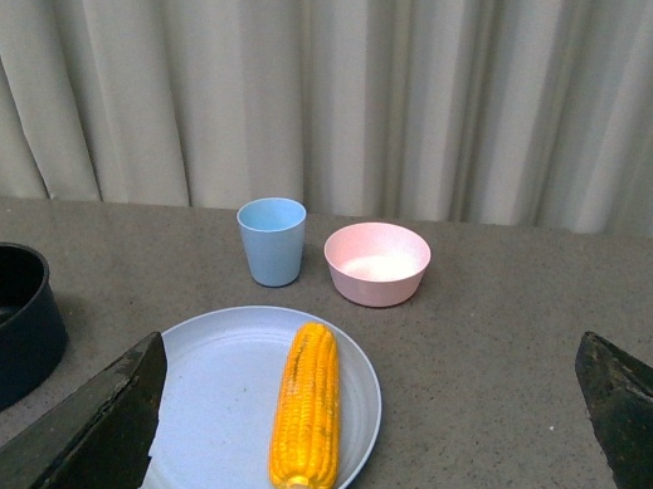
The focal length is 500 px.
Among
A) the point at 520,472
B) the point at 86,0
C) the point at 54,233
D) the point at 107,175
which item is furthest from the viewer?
the point at 107,175

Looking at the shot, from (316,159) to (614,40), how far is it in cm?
39.9

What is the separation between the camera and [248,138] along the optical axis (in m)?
0.670

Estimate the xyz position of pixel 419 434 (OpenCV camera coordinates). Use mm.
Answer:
(75, 153, 406)

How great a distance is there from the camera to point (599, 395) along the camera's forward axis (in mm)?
93

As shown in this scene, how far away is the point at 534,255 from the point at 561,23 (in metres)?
0.279

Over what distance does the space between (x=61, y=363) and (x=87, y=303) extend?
3.64 inches

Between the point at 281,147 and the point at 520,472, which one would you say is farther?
the point at 281,147

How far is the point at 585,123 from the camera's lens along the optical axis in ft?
2.143

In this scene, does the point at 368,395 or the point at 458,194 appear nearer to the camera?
the point at 368,395

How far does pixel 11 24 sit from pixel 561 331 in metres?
0.737

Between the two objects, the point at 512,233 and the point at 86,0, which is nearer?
the point at 86,0

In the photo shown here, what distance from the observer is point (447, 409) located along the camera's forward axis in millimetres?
427

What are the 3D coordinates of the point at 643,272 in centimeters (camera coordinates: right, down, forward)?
(38.2, 3.3, 60.5)

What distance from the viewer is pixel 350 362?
45.0 cm

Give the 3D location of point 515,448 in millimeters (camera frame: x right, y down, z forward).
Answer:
(148, 160, 395)

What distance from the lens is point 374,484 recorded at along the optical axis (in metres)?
0.368

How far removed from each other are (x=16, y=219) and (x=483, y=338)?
655 mm

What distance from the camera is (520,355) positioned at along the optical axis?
48.2 cm

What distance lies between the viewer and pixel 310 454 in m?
0.343

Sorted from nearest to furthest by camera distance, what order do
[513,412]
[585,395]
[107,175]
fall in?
1. [585,395]
2. [513,412]
3. [107,175]

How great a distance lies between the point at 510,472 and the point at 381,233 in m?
0.305

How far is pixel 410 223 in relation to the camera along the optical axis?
0.711m
